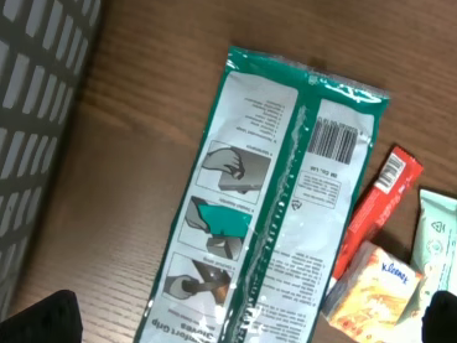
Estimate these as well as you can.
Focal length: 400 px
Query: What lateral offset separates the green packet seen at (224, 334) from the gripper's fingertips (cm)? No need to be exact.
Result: left by 2
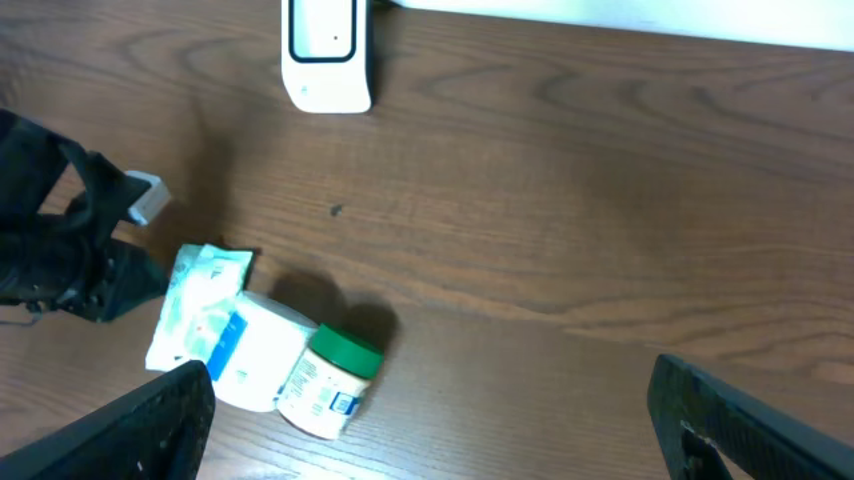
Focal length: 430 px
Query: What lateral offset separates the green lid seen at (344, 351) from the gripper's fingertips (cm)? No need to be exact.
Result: left by 7
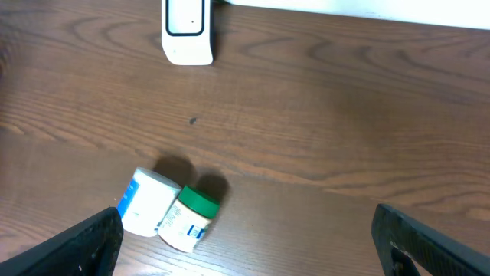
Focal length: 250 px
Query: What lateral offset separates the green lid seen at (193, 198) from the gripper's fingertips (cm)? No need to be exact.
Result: left by 8
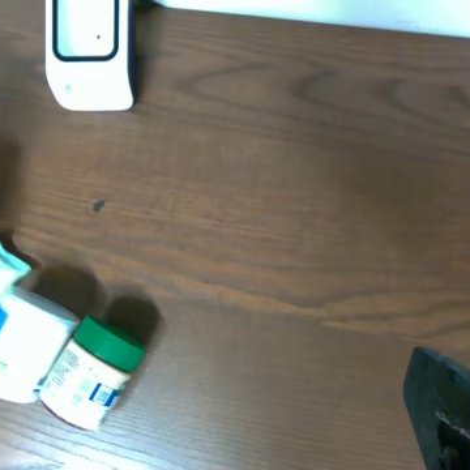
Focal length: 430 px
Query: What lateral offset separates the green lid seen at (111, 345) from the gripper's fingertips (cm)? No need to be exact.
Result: left by 7
